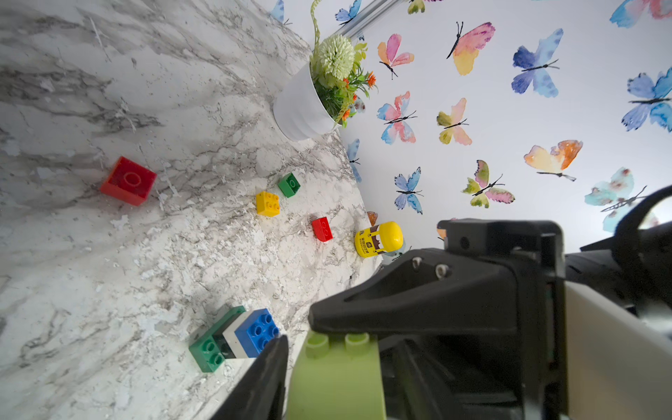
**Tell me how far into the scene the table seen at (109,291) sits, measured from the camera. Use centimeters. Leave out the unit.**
20.8

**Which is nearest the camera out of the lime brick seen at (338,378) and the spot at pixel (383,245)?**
lime brick seen at (338,378)

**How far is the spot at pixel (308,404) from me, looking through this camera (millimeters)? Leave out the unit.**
67

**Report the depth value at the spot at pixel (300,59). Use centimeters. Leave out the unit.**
67.5

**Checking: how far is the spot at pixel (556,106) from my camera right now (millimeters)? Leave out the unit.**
587

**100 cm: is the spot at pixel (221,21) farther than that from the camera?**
no

